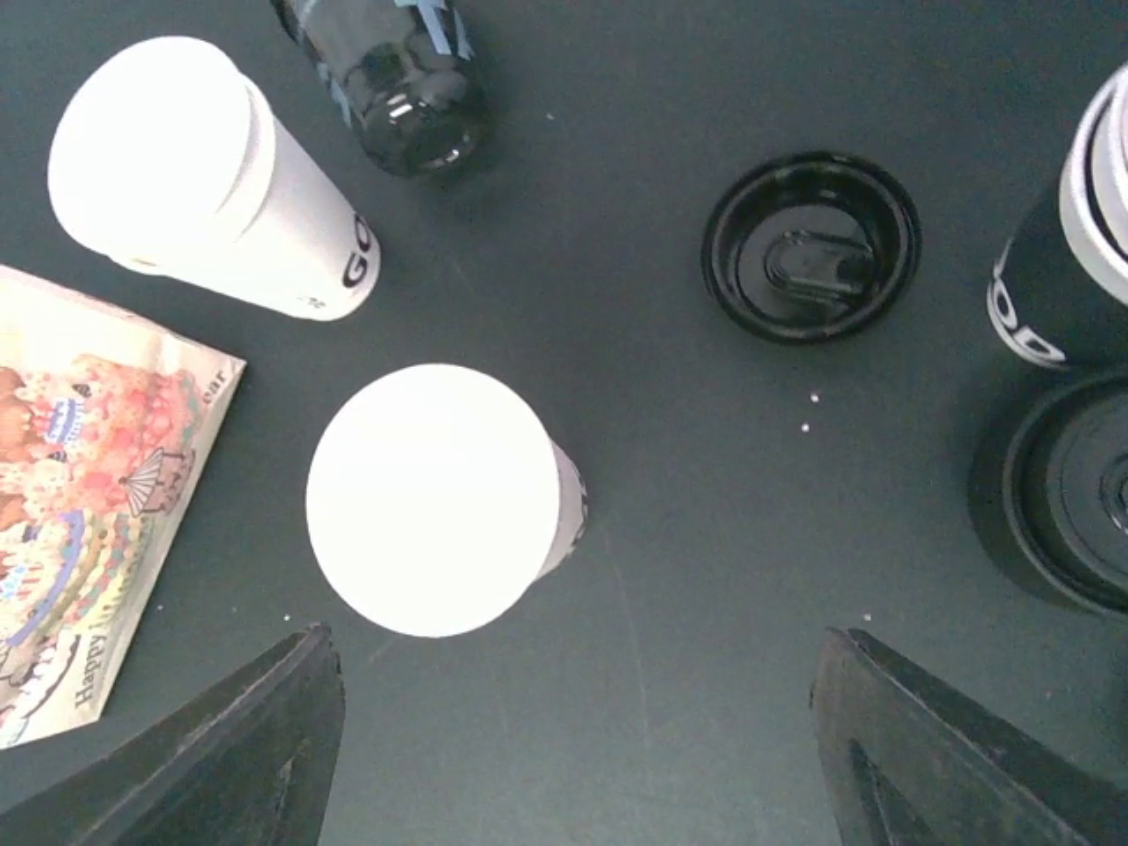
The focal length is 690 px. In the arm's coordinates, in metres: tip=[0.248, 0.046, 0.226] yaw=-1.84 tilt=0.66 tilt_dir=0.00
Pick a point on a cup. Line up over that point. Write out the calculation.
Cup: at (178, 177)
Where the gripper would land: (676, 586)
Gap right in the image ≈ -0.165 m
Gap up in the image ≈ 0.150 m
Image right, in the arm's axes = (cos(yaw), sin(yaw)) = (cos(-1.84), sin(-1.84)) = (-0.266, -0.964)
Image up, in the arm's axes = (-sin(yaw), cos(yaw)) = (0.964, -0.266)
Move = gap right · image right + gap up · image up = -0.165 · (-0.266, -0.964) + 0.150 · (0.964, -0.266) = (0.188, 0.119) m
New position = tip + move = (0.248, 0.046) + (0.188, 0.119) = (0.436, 0.165) m
Distance to move = √(0.188² + 0.119²) = 0.222 m
Lined up before the move (within 0.02 m)? 0.222 ≥ 0.02, so no
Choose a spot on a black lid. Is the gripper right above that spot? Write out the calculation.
Black lid: at (813, 238)
Where the gripper would land: (676, 586)
Gap right in the image ≈ 0.067 m
Gap up in the image ≈ 0.155 m
Image right, in the arm's axes = (cos(yaw), sin(yaw)) = (cos(-1.84), sin(-1.84)) = (-0.266, -0.964)
Image up, in the arm's axes = (-sin(yaw), cos(yaw)) = (0.964, -0.266)
Move = gap right · image right + gap up · image up = 0.067 · (-0.266, -0.964) + 0.155 · (0.964, -0.266) = (0.132, -0.106) m
New position = tip + move = (0.248, 0.046) + (0.132, -0.106) = (0.380, -0.060) m
Distance to move = √(0.132² + (-0.106)²) = 0.169 m
Lined up (within 0.02 m)? 0.169 ≥ 0.02, so no
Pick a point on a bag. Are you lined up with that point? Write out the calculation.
Bag: at (111, 400)
Where the gripper would land: (676, 586)
Gap right in the image ≈ -0.236 m
Gap up in the image ≈ 0.081 m
Image right, in the arm's axes = (cos(yaw), sin(yaw)) = (cos(-1.84), sin(-1.84)) = (-0.266, -0.964)
Image up, in the arm's axes = (-sin(yaw), cos(yaw)) = (0.964, -0.266)
Move = gap right · image right + gap up · image up = -0.236 · (-0.266, -0.964) + 0.081 · (0.964, -0.266) = (0.141, 0.206) m
New position = tip + move = (0.248, 0.046) + (0.141, 0.206) = (0.389, 0.252) m
Distance to move = √(0.141² + 0.206²) = 0.250 m
Lined up (within 0.02 m)? 0.250 ≥ 0.02, so no
